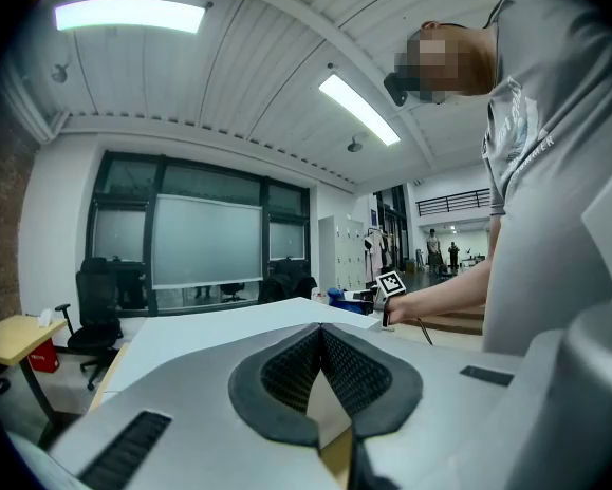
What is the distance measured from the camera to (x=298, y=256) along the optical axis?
3.177 m

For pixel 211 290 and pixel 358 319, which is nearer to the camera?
pixel 358 319

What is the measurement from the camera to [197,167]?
7.100 ft

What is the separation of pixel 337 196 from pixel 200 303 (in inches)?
131.70

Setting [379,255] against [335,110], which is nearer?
[335,110]

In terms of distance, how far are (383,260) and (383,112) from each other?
327.8cm

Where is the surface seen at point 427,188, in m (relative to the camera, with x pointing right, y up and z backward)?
(4.315, 2.057, -4.619)

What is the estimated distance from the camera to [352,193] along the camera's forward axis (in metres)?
3.825

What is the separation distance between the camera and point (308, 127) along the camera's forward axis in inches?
77.60

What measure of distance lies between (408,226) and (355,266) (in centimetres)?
322.1

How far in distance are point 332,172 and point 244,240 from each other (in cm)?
231.2

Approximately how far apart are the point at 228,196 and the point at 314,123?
1782 millimetres

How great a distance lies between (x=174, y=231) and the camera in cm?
197.9

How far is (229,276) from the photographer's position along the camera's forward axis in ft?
7.987

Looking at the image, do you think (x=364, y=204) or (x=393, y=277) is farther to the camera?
(x=364, y=204)

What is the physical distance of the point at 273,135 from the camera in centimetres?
213.5

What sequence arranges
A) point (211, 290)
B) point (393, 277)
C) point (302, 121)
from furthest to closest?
point (211, 290)
point (302, 121)
point (393, 277)

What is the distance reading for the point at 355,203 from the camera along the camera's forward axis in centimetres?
389.5

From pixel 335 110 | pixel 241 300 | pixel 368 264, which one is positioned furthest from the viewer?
pixel 368 264

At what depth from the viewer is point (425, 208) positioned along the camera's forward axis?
466.9cm

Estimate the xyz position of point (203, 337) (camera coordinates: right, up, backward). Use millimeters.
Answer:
(-206, -182, -265)

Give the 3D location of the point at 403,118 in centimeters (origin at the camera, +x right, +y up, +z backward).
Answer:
(112.4, 152.0, -139.9)

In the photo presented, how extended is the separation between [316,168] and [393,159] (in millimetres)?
1543
